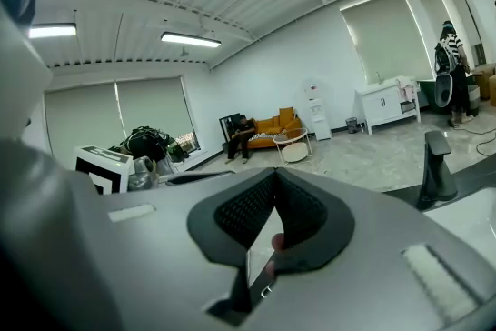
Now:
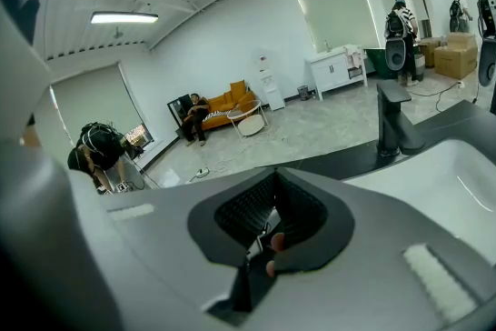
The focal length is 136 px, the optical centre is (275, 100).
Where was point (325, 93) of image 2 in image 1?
[375, 127]
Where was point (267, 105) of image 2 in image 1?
[313, 134]
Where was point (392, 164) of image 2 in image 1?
[431, 208]
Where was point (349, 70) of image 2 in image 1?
[401, 104]
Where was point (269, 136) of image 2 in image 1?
[311, 167]
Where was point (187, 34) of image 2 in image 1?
[244, 59]
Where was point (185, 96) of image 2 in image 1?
[236, 115]
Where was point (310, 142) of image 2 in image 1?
[354, 178]
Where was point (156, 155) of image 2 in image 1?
[199, 163]
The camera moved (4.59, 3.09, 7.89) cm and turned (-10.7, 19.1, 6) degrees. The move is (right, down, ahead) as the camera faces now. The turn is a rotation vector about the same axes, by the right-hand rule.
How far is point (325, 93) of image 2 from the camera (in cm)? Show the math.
Match in image 1: (375, 127)
Lens distortion: too large to triangulate
Depth ≈ 269.2 cm
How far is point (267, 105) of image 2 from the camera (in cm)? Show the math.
Match in image 1: (313, 134)
Lens distortion: small
Corrected for the turn = (313, 134) rotated by (10.7, -19.1, -6) degrees = (268, 105)
Disparity in x = 268 − 267 = 1 px, too small to triangulate
Depth ≈ 315.2 cm
